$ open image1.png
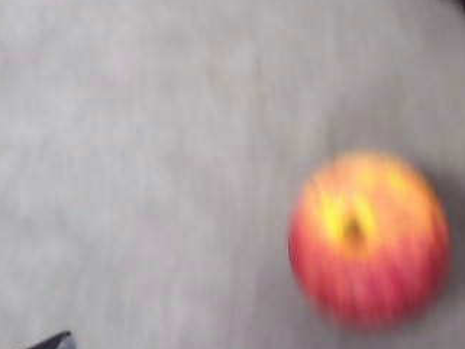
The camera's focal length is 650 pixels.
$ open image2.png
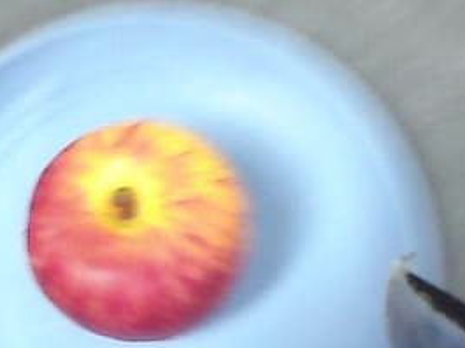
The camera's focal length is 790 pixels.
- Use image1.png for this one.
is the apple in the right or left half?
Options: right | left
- right
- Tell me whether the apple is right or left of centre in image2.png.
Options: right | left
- left
